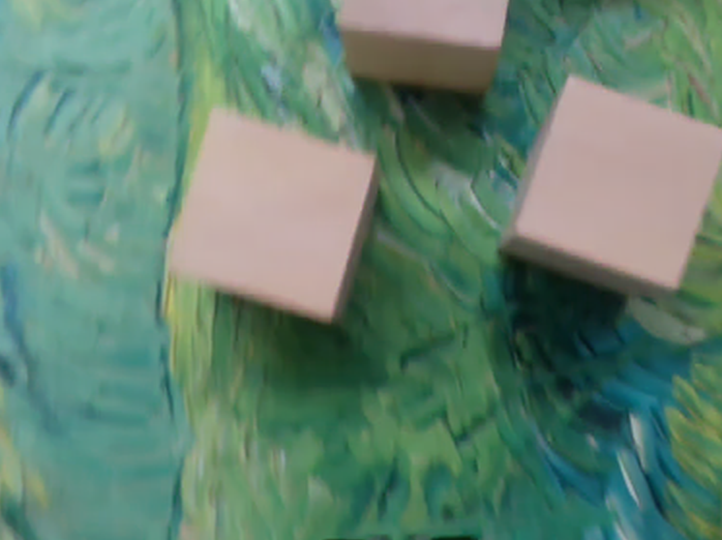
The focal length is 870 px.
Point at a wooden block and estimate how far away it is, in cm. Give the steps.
Location: (268, 237)
Edges: (190, 189), (362, 242)
Size in pixels = sqrt((362 - 190)^2 + (242 - 189)^2) = 180 px
True size: about 6.2 cm
Distance = focal length * true size / size in pixels = 870 * 6.2 / 180 = 30.0 cm
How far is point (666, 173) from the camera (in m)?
0.31
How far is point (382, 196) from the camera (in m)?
0.36
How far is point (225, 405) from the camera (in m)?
0.36
